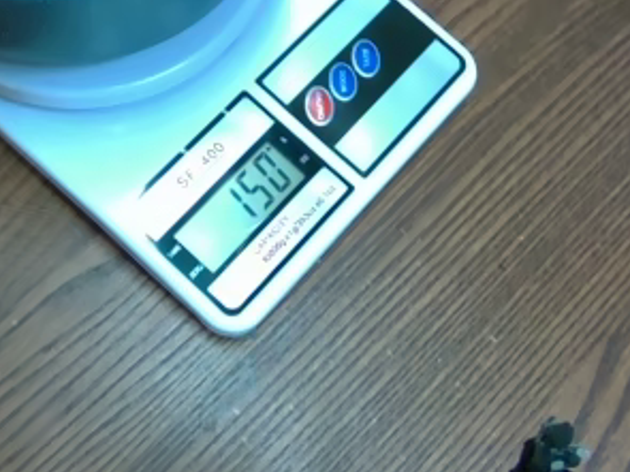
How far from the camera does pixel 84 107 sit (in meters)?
0.242

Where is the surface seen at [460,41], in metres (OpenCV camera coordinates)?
(0.060, -0.083, 0.312)

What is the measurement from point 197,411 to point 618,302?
0.162m

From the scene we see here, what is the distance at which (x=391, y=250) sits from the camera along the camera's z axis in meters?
0.274

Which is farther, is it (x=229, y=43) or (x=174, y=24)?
(x=229, y=43)

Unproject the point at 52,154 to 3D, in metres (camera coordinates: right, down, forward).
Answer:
(-0.096, -0.030, 0.242)

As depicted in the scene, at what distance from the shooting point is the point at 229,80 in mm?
263

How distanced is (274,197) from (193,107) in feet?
0.149

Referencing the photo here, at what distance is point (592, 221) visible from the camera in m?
0.292

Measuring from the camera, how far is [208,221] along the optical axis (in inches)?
9.72

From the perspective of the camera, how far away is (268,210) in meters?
0.254

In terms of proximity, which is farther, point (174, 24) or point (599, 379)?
point (599, 379)

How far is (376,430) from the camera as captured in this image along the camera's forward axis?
25.0cm

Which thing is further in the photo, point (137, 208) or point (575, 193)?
point (575, 193)

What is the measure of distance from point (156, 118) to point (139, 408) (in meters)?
0.106

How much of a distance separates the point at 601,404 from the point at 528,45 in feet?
0.492

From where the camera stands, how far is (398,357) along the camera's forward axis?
260mm

